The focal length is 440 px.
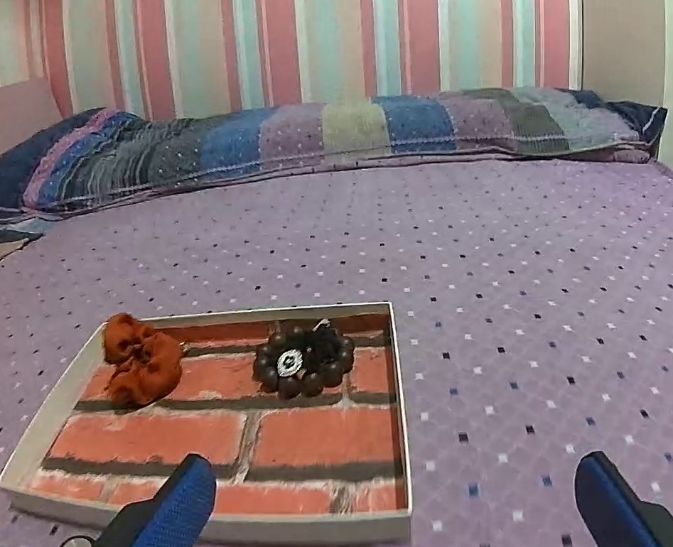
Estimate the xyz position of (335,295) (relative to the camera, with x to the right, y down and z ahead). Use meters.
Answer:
(-0.002, 0.025, 0.521)

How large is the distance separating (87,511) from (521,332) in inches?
16.41

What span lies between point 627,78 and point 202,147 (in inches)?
52.57

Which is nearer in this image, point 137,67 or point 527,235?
point 527,235

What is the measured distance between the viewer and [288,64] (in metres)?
1.587

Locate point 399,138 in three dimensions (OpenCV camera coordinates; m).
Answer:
(0.152, -0.346, 1.072)

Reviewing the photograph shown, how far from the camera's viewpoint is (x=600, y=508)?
3.17 inches

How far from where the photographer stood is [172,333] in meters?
0.458

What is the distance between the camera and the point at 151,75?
162.2cm

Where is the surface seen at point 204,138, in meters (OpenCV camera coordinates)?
(-0.373, -0.384, 1.157)

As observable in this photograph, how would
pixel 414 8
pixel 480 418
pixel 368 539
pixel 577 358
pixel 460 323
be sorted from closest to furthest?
pixel 368 539 < pixel 480 418 < pixel 577 358 < pixel 460 323 < pixel 414 8

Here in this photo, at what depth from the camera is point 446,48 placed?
4.954 feet

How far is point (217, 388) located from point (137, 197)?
36.21 inches

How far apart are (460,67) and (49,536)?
178.0 cm

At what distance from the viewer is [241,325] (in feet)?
1.473

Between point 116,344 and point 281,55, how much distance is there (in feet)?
4.958

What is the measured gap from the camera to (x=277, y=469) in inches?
11.72

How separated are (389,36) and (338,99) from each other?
31.9 cm

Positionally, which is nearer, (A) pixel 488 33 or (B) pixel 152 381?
(B) pixel 152 381

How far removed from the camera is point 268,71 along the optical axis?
5.268ft

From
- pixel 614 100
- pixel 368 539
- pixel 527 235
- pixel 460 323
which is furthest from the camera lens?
pixel 614 100

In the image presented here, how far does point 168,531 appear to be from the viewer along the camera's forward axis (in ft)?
0.264

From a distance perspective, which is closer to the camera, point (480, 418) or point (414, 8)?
point (480, 418)
